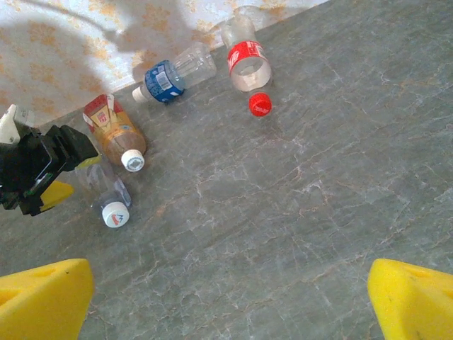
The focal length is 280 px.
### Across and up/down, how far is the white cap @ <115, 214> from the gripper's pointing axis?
0.151m to the left; 0.142m down.

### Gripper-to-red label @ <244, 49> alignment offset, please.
0.022m to the right; 0.050m up.

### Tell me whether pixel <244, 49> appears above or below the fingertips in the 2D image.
Above.

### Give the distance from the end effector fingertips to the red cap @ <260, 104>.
About 0.302m.

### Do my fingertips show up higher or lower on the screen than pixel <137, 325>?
Higher.

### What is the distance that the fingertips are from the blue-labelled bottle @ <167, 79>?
About 0.438m.

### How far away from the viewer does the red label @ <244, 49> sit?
About 0.410m.

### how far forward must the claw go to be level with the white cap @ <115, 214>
About 0.232m.

